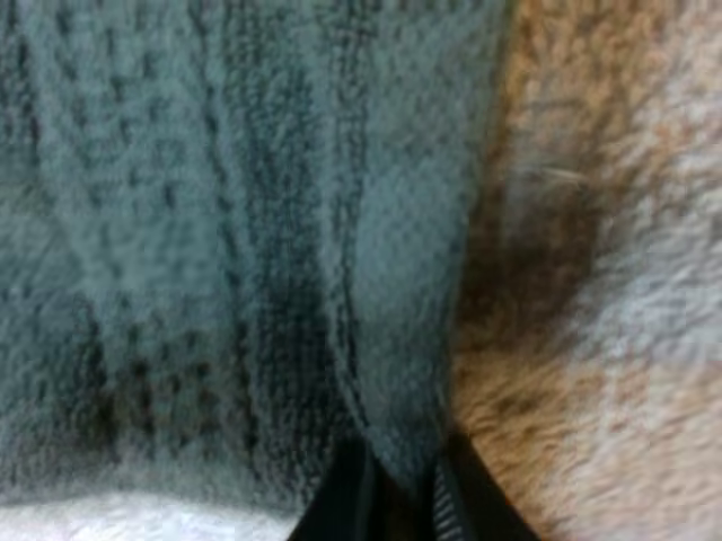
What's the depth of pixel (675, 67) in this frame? about 92mm
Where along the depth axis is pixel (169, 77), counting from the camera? about 106mm
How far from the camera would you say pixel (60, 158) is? about 113mm
